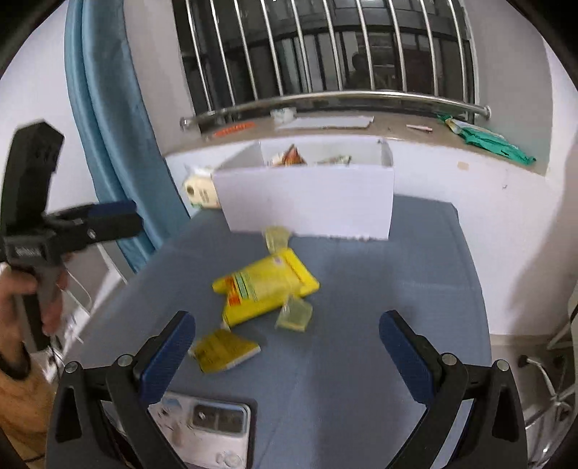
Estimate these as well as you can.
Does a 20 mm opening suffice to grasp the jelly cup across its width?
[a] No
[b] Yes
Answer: [a]
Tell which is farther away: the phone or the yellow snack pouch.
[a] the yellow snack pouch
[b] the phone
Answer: [a]
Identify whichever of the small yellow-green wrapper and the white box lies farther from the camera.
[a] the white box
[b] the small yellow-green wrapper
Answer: [a]
